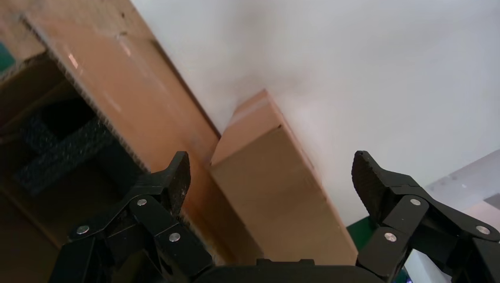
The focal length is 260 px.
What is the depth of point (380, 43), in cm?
36.3
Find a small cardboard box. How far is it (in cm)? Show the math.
Location: (263, 170)
Endpoints: (240, 218), (314, 173)
Span in the image = sqrt((314 - 240)^2 + (218 - 173)^2) = 87 px
Physical span: about 5.5 cm
Depth = focal length * physical span / span in the image = 260 * 5.5 / 87 = 16.4 cm
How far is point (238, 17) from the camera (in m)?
0.344
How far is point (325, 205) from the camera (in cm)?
16.6
